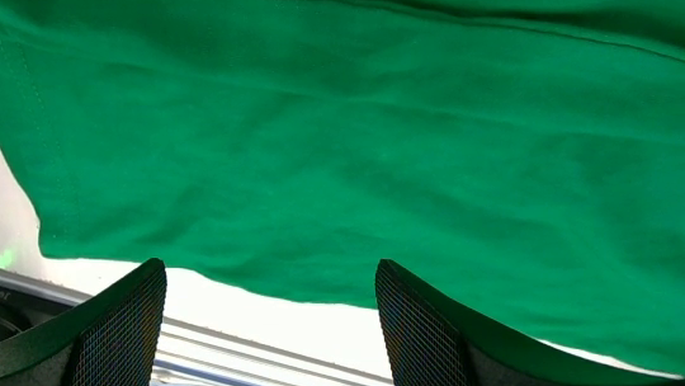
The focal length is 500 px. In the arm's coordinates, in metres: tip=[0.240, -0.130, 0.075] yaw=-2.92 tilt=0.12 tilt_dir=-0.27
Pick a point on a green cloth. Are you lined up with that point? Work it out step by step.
Green cloth: at (269, 98)
Going straight down, the gripper lands at: (287, 132)
Offset right in the picture ≈ -0.007 m
Offset up in the picture ≈ 0.015 m
Picture right, in the arm's axes = (cos(yaw), sin(yaw)) = (cos(-2.92), sin(-2.92)) = (-0.976, -0.220)
Picture up, in the arm's axes = (-sin(yaw), cos(yaw)) = (0.220, -0.976)
Move = offset right × picture right + offset up × picture up = -0.007 × (-0.976, -0.220) + 0.015 × (0.220, -0.976) = (0.010, -0.013) m
Target = tip + move = (0.240, -0.130) + (0.010, -0.013) = (0.250, -0.143) m
Length of the move = √(0.010² + (-0.013)²) = 0.016 m
Lined up (within 0.02 m)? 0.016 < 0.02, so yes
